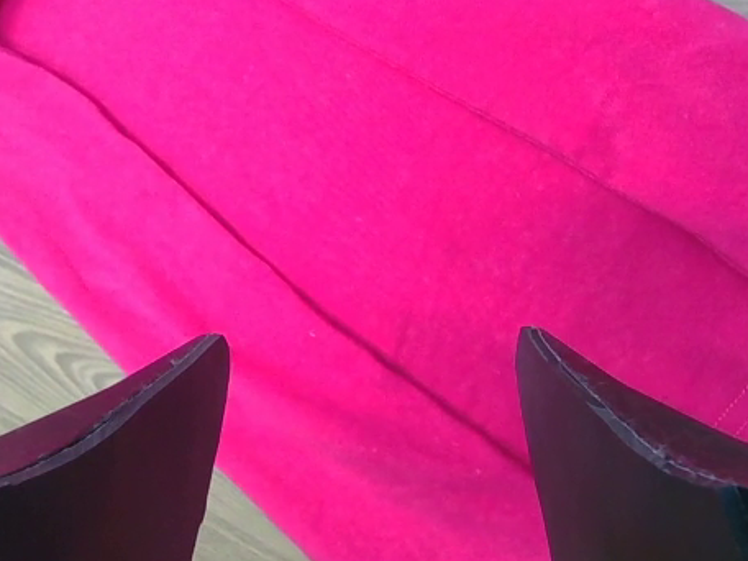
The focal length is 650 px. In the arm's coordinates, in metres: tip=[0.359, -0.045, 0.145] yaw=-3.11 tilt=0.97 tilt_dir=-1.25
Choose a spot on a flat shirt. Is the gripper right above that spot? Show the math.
Flat shirt: at (405, 110)
Going straight down, the gripper lands at: (492, 320)
Error right in the image: about -0.034 m
Error up in the image: about 0.085 m
Image right, in the arm's axes = (cos(yaw), sin(yaw)) = (cos(-3.11), sin(-3.11)) = (-1.000, -0.032)
Image up, in the arm's axes = (-sin(yaw), cos(yaw)) = (0.032, -1.000)
Move = error right * image right + error up * image up = -0.034 * (-1.000, -0.032) + 0.085 * (0.032, -1.000) = (0.037, -0.084) m
Target = tip + move = (0.359, -0.045) + (0.037, -0.084) = (0.396, -0.129) m
Length of the move = sqrt(0.037^2 + (-0.084)^2) = 0.092 m
Lined up (within 0.02 m)? 0.092 >= 0.02, so no
